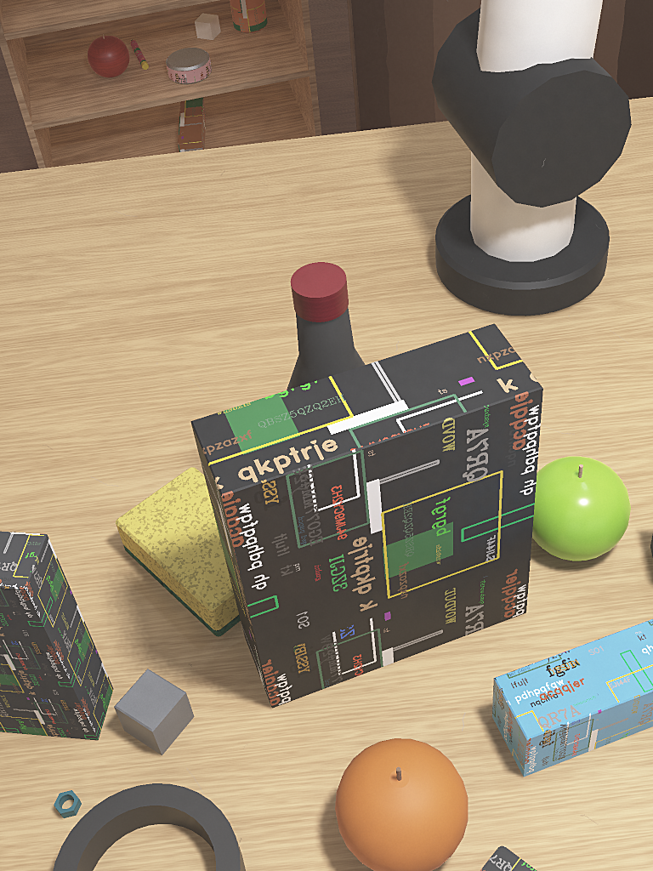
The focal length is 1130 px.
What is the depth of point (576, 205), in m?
0.951
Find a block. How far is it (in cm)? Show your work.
Position in the image: (154, 711)
Edges: (129, 689), (180, 732)
Span in pixels = √((180 − 129)² + (732 − 689)²) = 67 px
True span ≈ 4.1 cm
Distance from the camera = focal length × true span ÷ span in pixels = 1130 × 4.1 ÷ 67 = 69.1 cm
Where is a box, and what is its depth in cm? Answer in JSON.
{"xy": [377, 509], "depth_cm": 59.3}
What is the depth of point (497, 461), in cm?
60.2
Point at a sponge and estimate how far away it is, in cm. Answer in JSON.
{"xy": [184, 549], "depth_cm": 73.9}
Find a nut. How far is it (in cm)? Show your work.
Position in the image: (63, 799)
Edges: (59, 793), (76, 814)
Span in pixels = √((76 − 59)² + (814 − 793)²) = 27 px
True span ≈ 1.6 cm
Distance from the camera = focal length × true span ÷ span in pixels = 1130 × 1.6 ÷ 27 = 67.0 cm
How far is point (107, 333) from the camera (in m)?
0.944
